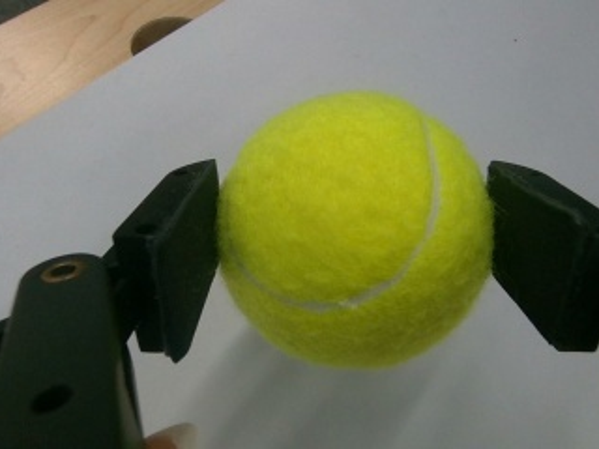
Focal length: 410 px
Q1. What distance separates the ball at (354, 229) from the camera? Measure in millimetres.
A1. 66 mm

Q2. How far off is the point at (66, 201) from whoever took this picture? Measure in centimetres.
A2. 18.3 cm

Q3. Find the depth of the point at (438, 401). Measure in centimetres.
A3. 15.0 cm

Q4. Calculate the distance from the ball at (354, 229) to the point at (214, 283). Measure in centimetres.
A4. 11.3 cm

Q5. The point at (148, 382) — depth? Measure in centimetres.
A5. 15.0 cm

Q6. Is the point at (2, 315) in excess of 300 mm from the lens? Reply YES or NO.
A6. NO

